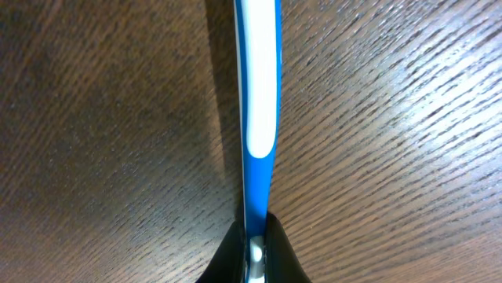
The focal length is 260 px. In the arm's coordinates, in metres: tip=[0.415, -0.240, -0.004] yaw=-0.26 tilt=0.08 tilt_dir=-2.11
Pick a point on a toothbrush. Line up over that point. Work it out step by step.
Toothbrush: pixel (253, 66)
Where the gripper would land: (248, 234)
Gap right in the picture ≈ 0.002 m
Gap up in the picture ≈ 0.064 m
Picture right, in the arm's axes = (cos(yaw), sin(yaw)) = (cos(-0.26), sin(-0.26)) = (0.966, -0.257)
Picture up, in the arm's axes = (-sin(yaw), cos(yaw)) = (0.257, 0.966)
Move = gap right · picture right + gap up · picture up = 0.002 · (0.966, -0.257) + 0.064 · (0.257, 0.966) = (0.018, 0.061) m
Target = tip + move = (0.415, -0.240) + (0.018, 0.061) = (0.433, -0.179) m
Length of the move = √(0.018² + 0.061²) = 0.064 m
Lined up to begin with (within 0.02 m)? 0.064 ≥ 0.02, so no
